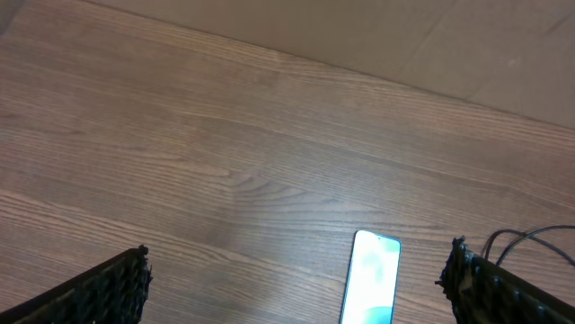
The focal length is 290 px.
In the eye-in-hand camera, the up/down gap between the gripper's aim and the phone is 27 cm down.
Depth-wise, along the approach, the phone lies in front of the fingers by 27 cm.
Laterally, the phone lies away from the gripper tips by 13 cm right.
